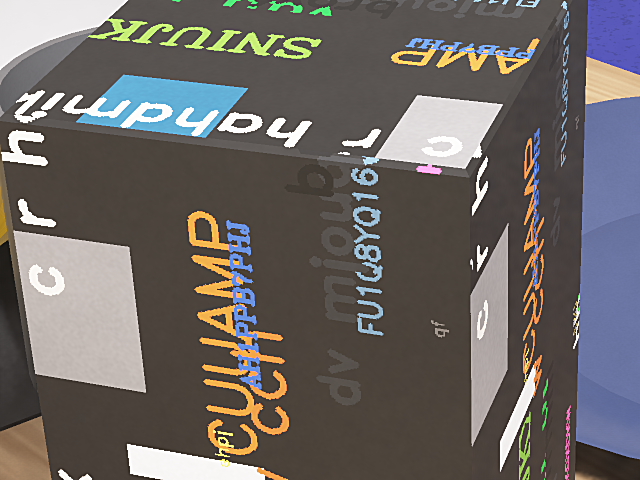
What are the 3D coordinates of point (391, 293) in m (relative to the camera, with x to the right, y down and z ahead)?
(0.010, 0.007, 0.245)

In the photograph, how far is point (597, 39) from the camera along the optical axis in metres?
2.77

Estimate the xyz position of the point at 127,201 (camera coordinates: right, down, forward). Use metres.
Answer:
(-0.027, -0.005, 0.253)

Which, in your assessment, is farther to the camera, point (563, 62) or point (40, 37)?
point (40, 37)

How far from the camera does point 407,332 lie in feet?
0.81

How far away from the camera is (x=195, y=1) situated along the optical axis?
285mm

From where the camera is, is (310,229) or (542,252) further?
(542,252)

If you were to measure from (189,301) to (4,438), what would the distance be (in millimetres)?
277

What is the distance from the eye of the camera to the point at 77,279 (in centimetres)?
26.3

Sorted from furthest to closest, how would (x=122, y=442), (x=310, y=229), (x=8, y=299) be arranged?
(x=8, y=299) → (x=122, y=442) → (x=310, y=229)

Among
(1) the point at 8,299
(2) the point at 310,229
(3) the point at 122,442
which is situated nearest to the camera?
(2) the point at 310,229

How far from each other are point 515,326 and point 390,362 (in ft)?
0.09

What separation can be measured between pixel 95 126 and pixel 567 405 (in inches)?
4.51

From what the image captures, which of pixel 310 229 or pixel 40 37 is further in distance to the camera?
pixel 40 37

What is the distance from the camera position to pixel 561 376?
1.028 feet

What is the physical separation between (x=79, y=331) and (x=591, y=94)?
457 mm

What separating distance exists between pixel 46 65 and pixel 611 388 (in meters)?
0.19

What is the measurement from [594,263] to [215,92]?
339 millimetres

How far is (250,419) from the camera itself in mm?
265

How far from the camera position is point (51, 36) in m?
0.71

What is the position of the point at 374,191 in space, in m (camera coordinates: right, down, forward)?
(0.007, -0.006, 0.238)

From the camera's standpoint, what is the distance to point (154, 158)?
0.812ft

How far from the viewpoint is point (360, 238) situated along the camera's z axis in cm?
24.2
